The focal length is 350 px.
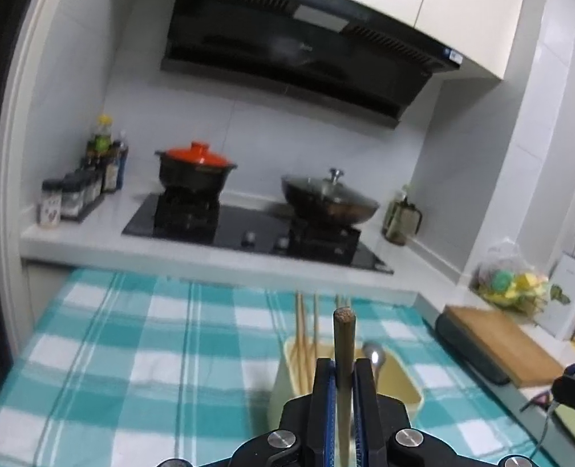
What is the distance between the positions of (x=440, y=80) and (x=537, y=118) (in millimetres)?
504

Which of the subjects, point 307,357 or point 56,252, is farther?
point 56,252

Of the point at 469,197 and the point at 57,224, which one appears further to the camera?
the point at 469,197

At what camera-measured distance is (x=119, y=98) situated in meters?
1.095

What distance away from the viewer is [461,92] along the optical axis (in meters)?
1.167

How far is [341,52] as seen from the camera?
102.7 cm

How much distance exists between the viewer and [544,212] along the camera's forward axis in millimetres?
926

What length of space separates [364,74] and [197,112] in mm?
583

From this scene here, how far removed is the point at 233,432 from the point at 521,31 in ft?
4.519

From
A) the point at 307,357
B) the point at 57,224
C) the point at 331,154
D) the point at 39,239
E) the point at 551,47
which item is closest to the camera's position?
the point at 307,357

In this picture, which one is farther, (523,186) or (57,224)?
(523,186)

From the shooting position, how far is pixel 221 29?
944mm

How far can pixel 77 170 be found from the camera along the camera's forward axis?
89.9 centimetres

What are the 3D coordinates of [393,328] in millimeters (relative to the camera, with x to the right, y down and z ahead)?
(246, 221, 773)

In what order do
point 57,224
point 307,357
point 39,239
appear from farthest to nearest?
point 57,224, point 39,239, point 307,357

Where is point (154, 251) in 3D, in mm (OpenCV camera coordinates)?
(-295, 32, 739)

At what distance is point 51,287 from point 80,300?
0.637 ft

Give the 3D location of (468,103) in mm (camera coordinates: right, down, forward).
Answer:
(644, -507, 1125)

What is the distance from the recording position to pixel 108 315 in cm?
56.7

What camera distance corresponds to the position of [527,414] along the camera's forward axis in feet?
1.527

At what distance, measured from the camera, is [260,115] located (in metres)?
1.230

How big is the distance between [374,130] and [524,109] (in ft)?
1.944

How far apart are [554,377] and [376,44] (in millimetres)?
1057
